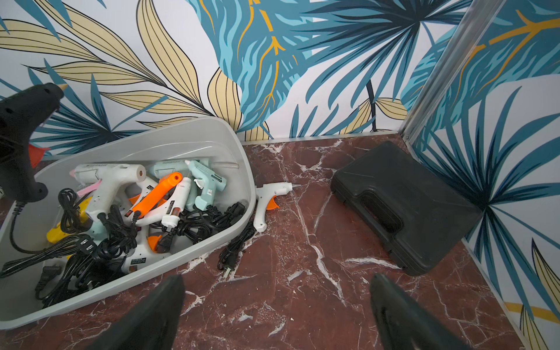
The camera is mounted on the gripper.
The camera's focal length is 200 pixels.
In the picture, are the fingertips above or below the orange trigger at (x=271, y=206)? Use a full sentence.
In the picture, the fingertips are below the orange trigger at (x=271, y=206).
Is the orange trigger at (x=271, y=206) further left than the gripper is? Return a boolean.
True
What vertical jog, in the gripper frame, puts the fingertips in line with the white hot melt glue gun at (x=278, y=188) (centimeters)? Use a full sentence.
The up/down move of the end effector in its own frame that lines it up with the white hot melt glue gun at (x=278, y=188) is 15.6 cm down.
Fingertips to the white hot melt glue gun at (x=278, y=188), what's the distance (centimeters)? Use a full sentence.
The white hot melt glue gun at (x=278, y=188) lies roughly 37.8 cm from the fingertips.
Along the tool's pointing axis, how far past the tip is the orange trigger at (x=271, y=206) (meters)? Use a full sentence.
Looking down the gripper's axis, the fingertips are behind the orange trigger at (x=271, y=206) by 0.317 m.
